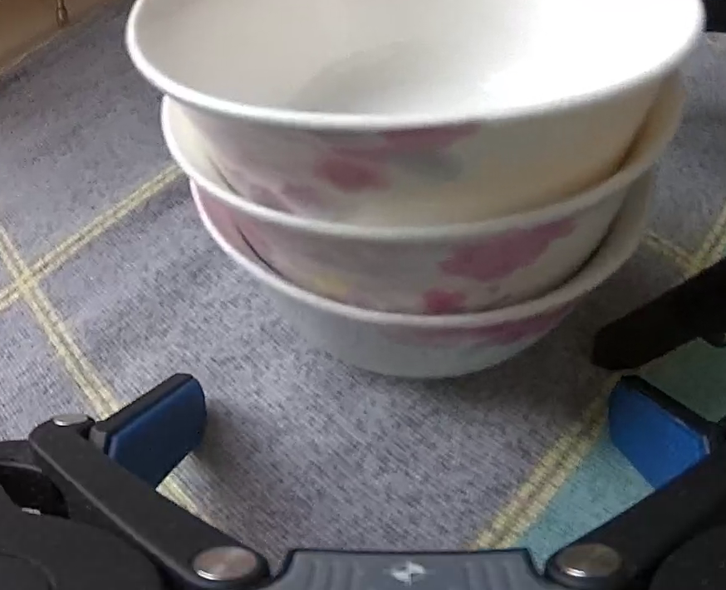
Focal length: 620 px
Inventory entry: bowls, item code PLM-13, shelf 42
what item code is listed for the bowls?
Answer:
The listed item code is PLM-13.
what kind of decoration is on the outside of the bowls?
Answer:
They have a pink floral pattern.
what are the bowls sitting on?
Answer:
The bowls are stacked on a grey cloth.
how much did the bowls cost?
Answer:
Can't tell from the photo.
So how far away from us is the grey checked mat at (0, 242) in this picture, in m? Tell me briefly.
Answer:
Approximately 0.20 m.
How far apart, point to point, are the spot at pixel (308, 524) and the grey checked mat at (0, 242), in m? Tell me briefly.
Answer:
Looks like 0.15 m.
